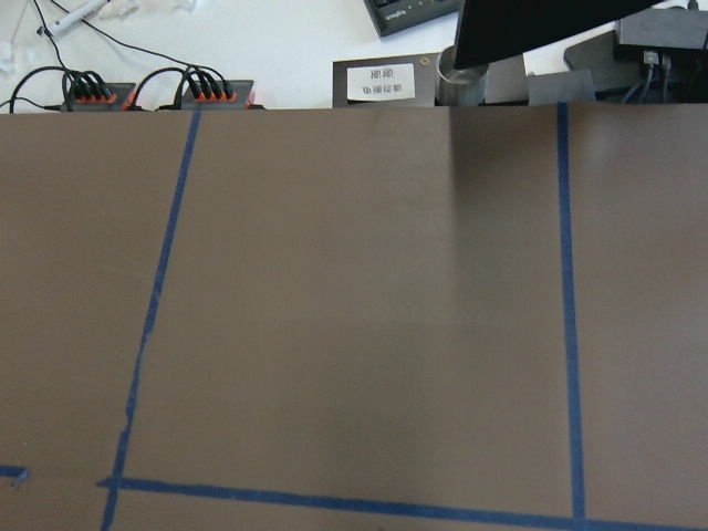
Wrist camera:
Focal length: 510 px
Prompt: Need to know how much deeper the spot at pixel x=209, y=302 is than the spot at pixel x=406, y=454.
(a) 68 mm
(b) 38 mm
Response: a

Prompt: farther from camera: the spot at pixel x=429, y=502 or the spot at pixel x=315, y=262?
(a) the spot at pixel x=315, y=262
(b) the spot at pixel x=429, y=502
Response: a

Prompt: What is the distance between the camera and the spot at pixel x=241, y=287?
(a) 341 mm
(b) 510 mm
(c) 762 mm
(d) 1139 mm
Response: b

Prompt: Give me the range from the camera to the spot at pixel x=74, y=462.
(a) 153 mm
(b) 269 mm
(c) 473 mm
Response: c

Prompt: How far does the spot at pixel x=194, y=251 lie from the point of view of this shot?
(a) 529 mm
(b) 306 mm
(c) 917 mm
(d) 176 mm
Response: a

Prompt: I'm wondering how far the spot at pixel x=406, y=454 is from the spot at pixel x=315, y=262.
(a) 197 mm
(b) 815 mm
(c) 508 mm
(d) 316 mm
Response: a

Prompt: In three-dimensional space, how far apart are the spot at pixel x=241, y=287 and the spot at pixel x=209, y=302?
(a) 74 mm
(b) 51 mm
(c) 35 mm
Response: c

